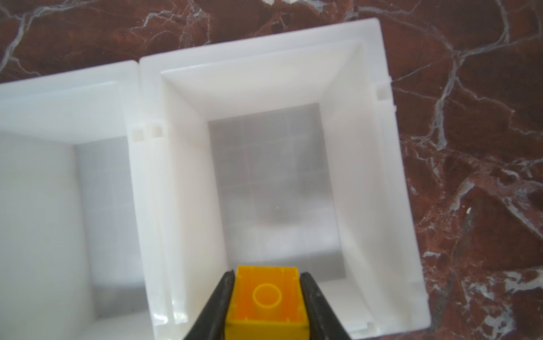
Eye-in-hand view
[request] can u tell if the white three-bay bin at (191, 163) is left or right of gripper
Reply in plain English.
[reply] The lateral correction needed for the white three-bay bin is to the left.
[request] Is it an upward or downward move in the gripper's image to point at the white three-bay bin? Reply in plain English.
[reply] The gripper, to aim squarely at the white three-bay bin, must move in the image up.
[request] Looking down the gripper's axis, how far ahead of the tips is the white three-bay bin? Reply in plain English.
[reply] In the gripper's forward direction, the gap from the tips to the white three-bay bin measures 1.7 inches.
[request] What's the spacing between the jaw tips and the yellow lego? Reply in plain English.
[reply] Straight-line range from the fingertips to the yellow lego: 0.9 inches.
